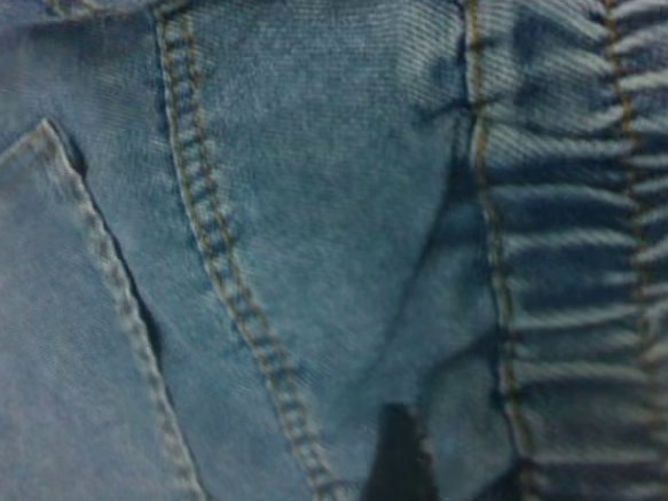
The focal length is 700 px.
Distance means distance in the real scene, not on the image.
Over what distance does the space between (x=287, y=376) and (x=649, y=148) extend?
3.29 inches

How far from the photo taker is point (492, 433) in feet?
0.415

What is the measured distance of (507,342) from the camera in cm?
12.3

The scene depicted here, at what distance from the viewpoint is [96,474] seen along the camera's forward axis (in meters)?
0.196

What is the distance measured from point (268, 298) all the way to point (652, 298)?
2.85 inches

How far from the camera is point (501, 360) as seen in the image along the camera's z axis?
0.124m

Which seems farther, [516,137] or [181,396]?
[181,396]

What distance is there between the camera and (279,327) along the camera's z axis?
14.7 centimetres

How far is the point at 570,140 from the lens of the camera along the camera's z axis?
0.369ft

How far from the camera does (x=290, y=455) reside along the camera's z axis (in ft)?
0.508

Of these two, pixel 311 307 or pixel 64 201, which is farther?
pixel 64 201

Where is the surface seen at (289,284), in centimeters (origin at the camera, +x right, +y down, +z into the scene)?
(-0.9, 0.7, 14.2)

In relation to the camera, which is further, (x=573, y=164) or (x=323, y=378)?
(x=323, y=378)

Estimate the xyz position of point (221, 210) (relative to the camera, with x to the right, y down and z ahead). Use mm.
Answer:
(-24, -9, 148)

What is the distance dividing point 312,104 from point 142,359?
3.24 inches

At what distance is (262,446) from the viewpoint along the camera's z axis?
0.159 meters

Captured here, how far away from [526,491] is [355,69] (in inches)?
3.20

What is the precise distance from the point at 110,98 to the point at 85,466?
105 millimetres

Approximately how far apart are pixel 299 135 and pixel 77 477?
0.128 meters

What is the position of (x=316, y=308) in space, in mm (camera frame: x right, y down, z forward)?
(-3, 12, 141)

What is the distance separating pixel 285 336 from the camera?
0.482 feet
